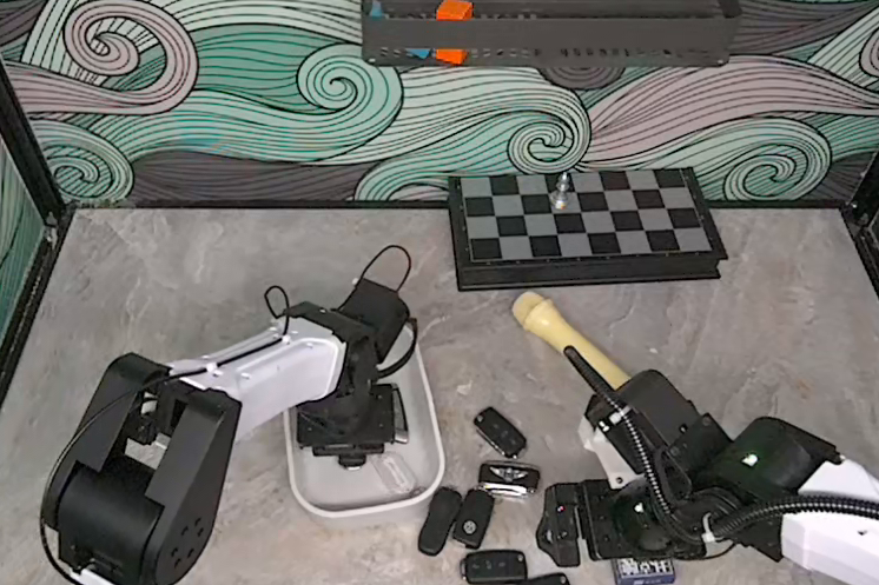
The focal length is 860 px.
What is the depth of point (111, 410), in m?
0.547
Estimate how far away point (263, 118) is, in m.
1.183
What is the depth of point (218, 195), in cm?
127.5
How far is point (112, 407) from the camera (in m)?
0.547
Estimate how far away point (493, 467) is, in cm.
95.7
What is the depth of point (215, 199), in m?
1.276
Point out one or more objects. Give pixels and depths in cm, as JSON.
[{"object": "black flip key with ring", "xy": [489, 420], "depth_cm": 99.9}, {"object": "black silver chessboard", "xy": [562, 228], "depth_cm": 115.7}]
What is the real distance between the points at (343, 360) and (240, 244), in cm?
52.8
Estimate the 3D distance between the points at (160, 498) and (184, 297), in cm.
63.6
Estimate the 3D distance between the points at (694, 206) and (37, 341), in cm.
89.2
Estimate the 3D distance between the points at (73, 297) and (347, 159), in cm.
41.1
